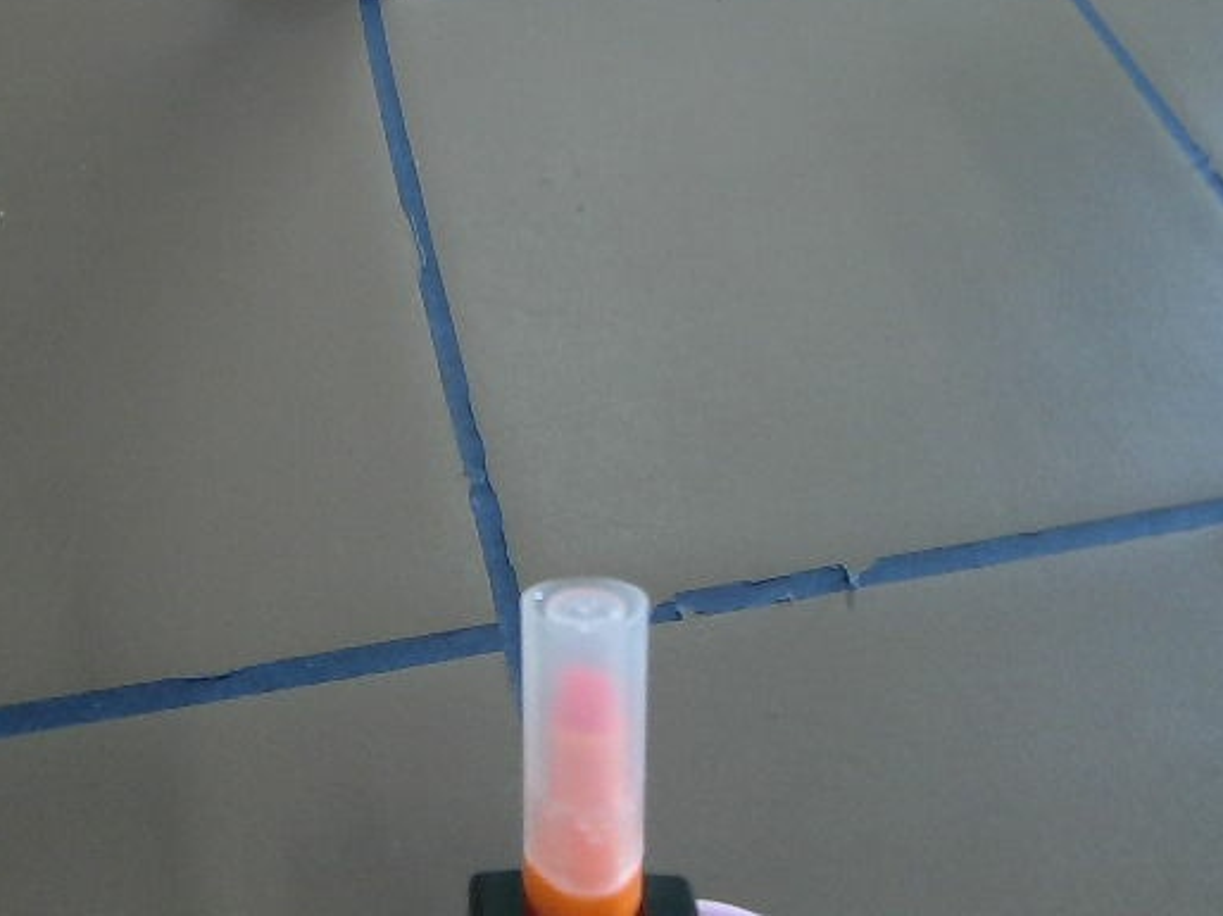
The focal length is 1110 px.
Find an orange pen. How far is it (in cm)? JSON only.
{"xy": [581, 624], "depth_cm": 15.9}
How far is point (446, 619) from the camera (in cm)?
37.5
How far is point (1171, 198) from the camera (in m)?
0.536
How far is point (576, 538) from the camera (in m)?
0.398
